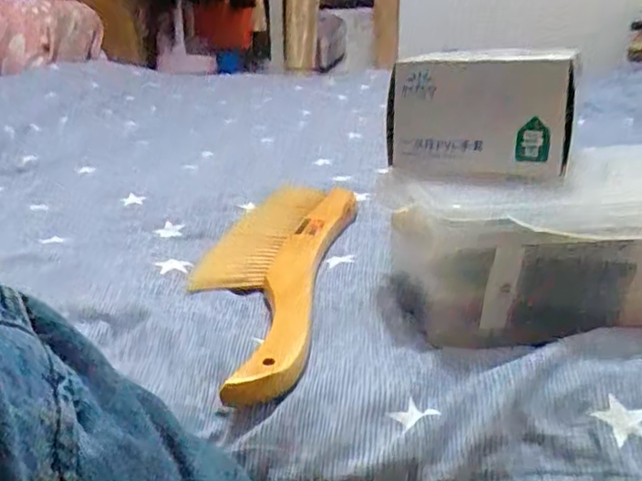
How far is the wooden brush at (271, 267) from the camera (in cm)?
55.5
